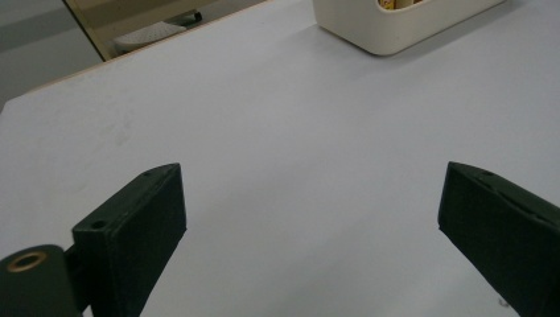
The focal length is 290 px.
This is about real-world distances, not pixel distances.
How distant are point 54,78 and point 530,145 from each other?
58.38 inches

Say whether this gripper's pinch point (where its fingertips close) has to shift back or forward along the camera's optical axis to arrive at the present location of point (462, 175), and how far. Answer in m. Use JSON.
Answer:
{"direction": "back", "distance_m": 0.028}

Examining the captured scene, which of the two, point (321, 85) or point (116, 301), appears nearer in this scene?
point (116, 301)

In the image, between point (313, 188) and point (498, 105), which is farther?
point (498, 105)

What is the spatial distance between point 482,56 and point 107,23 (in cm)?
135.1

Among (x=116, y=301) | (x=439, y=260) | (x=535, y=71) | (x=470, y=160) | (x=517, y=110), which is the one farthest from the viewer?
(x=535, y=71)

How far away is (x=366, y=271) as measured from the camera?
0.514ft

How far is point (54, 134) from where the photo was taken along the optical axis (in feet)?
0.954

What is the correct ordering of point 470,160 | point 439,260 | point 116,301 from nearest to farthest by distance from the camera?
point 116,301, point 439,260, point 470,160

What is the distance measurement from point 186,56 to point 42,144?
0.183 m

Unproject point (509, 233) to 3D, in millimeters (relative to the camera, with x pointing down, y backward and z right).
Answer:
(18, -70, 56)

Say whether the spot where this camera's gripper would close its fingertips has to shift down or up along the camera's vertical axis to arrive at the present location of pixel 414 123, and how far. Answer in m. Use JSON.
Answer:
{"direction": "up", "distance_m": 0.035}

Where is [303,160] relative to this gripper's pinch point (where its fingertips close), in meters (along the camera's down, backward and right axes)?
(-0.006, -0.104, 0.007)

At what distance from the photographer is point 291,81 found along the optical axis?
0.290 meters

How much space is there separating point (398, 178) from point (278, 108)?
123 mm

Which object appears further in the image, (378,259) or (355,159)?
(355,159)

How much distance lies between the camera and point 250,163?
224 mm

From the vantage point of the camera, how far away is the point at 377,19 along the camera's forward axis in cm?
26.1

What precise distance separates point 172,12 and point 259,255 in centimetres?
138.8

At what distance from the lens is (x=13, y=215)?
22.4 centimetres

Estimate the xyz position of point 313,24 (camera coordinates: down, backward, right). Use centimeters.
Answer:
(-17.3, -36.8, 4.3)

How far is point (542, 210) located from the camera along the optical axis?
6.5cm

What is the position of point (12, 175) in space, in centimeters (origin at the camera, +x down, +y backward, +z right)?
(1.5, -25.7, -24.2)

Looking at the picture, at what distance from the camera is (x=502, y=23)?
0.997 feet

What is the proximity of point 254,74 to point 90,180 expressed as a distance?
184 millimetres

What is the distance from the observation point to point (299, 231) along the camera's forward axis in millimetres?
179

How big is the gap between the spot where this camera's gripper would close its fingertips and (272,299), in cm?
8.1
